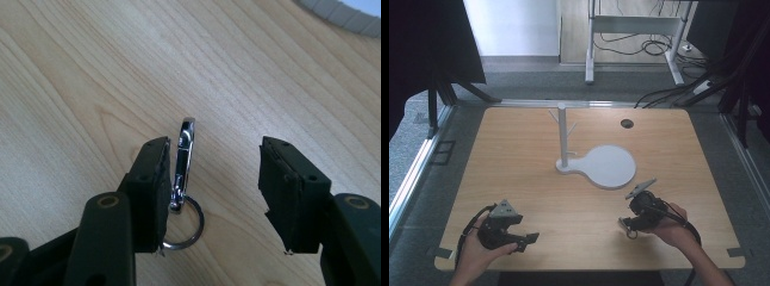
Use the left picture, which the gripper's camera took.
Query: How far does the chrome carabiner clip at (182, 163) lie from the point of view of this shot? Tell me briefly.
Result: Roughly 12.1 cm from the viewpoint.
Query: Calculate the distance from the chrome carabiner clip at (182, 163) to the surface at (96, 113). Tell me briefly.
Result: ~6.2 cm
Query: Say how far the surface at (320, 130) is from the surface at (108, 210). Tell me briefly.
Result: Somewhere around 12.5 cm.
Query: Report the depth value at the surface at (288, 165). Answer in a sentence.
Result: I'd say 8.1 cm.
